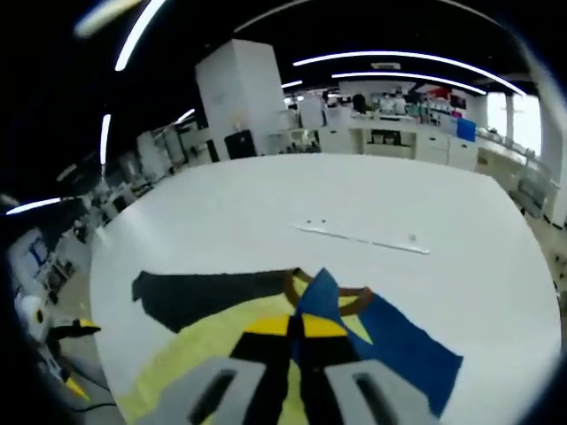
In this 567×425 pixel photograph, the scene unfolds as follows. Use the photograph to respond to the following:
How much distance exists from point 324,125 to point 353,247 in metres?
2.11

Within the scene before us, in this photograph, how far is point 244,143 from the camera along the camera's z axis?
7.950 ft

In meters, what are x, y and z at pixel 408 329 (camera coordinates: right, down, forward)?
(0.157, 0.138, 0.185)

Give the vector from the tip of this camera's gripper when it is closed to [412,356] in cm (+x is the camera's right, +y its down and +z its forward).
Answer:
(13.8, 10.6, 2.5)

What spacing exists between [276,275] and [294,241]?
0.315 feet

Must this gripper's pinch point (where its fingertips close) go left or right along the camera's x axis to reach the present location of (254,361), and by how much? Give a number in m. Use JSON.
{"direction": "left", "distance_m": 0.026}

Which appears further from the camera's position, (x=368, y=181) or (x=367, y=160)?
(x=367, y=160)

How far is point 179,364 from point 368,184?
642 millimetres

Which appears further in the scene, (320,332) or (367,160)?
(367,160)

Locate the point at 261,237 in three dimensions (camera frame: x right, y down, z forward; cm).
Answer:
(-6.7, 2.6, 42.3)

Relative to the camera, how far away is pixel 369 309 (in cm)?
22.9

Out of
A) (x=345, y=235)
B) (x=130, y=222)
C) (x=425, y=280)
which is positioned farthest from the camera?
(x=130, y=222)

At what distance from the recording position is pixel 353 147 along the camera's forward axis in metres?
2.19

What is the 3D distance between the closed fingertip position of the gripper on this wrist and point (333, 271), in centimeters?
19.2

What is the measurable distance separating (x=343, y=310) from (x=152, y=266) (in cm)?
48.5

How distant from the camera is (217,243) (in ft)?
1.43

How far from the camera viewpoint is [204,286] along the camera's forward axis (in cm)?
32.5

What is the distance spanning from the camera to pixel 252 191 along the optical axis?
66.0 cm

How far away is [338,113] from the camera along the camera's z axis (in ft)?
6.07

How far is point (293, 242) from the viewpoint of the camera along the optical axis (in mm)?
390

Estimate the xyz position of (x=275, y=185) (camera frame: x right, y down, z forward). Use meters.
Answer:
(-0.056, -0.148, 0.666)

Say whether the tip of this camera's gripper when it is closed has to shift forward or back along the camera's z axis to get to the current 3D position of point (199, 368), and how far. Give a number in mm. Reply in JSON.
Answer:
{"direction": "back", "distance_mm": 80}

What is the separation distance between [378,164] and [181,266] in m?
0.78

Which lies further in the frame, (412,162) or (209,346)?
(412,162)

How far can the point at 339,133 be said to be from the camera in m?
2.03

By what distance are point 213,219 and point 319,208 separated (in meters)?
0.32

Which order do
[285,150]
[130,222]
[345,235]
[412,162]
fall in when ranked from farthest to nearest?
[285,150] → [130,222] → [412,162] → [345,235]
